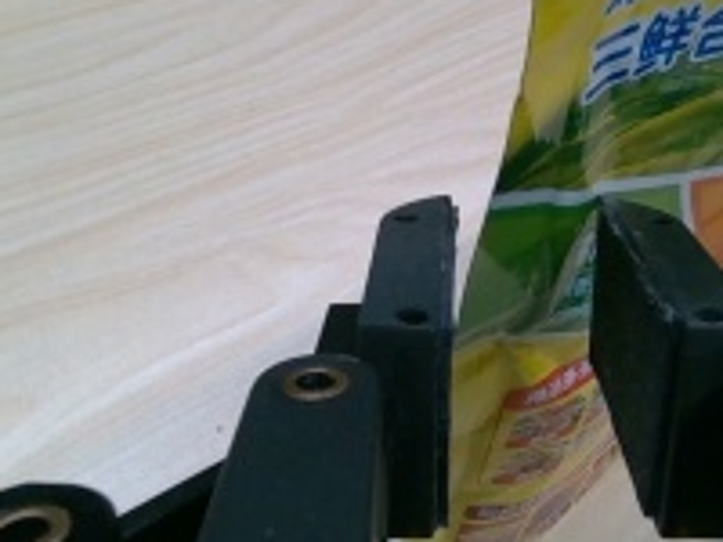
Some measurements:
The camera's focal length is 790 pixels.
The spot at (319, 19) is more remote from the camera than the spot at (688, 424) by 277 mm.
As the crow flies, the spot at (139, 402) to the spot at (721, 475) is 181 mm.
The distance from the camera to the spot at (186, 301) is 251 mm.
